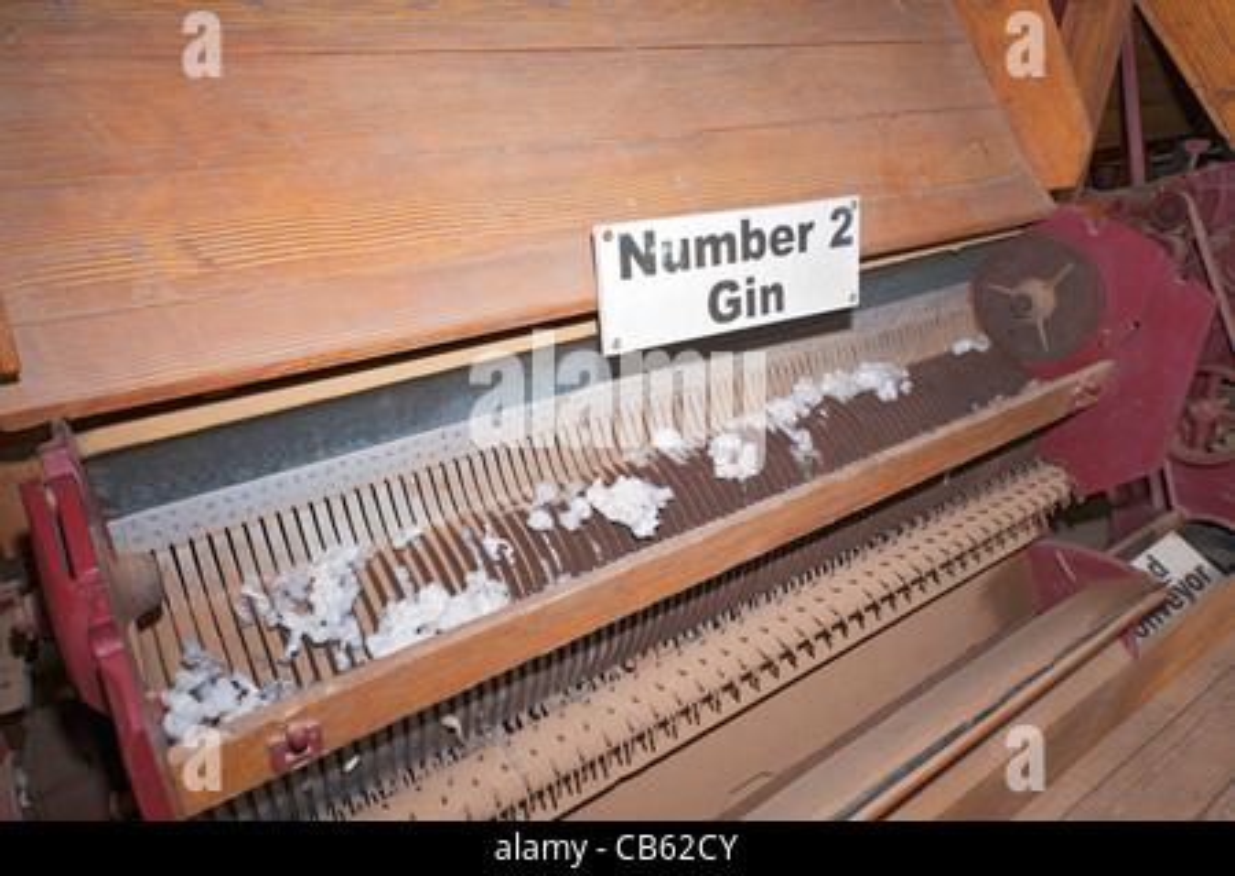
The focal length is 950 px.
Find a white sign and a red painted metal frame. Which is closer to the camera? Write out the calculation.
White sign: pixel (725, 270), depth ≈ 142.6 cm
Red painted metal frame: pixel (91, 627), depth ≈ 95.2 cm
Depths: 95.2 < 142.6
Closer: red painted metal frame
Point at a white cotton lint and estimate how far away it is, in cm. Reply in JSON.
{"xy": [434, 613], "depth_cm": 128.2}
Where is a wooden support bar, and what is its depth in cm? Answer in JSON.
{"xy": [621, 586], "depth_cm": 130.1}
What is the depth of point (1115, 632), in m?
1.837
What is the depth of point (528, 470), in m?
1.551
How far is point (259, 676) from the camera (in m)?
1.282
